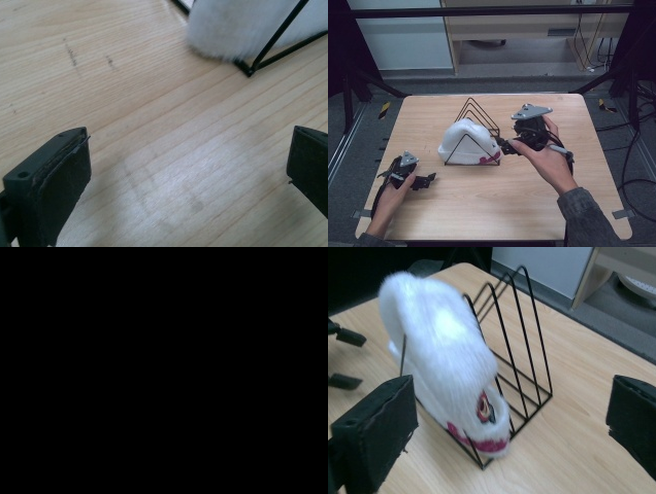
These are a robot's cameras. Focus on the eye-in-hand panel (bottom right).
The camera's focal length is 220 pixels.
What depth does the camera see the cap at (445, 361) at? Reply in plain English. The cap at (445, 361) lies at roughly 18.1 cm from the camera.
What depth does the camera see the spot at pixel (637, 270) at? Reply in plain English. The spot at pixel (637, 270) lies at roughly 115.0 cm from the camera.
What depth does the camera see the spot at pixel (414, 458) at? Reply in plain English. The spot at pixel (414, 458) lies at roughly 28.8 cm from the camera.
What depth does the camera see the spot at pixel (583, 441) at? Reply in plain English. The spot at pixel (583, 441) lies at roughly 31.6 cm from the camera.
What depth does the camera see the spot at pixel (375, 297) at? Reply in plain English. The spot at pixel (375, 297) lies at roughly 144.3 cm from the camera.
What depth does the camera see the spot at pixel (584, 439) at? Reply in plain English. The spot at pixel (584, 439) lies at roughly 31.7 cm from the camera.
